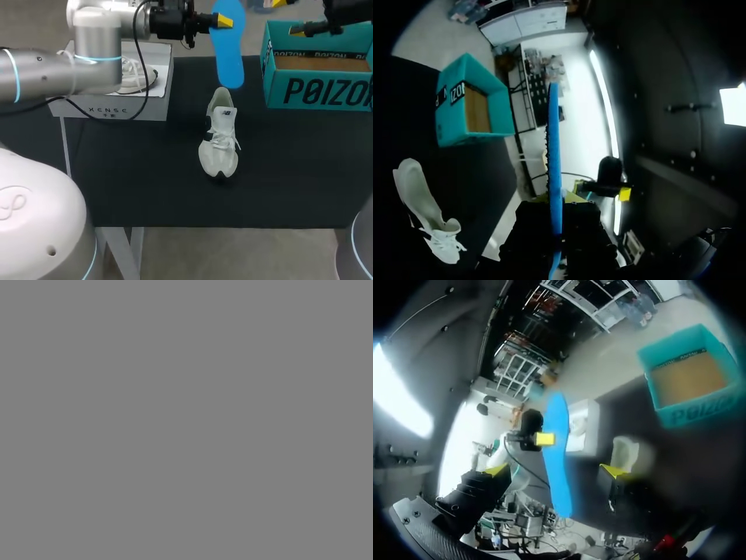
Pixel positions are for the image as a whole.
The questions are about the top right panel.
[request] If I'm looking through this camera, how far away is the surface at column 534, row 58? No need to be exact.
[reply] 2.6 m
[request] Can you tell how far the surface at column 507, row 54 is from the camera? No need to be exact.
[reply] 2.3 m
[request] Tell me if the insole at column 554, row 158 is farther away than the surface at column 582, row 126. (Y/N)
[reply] N
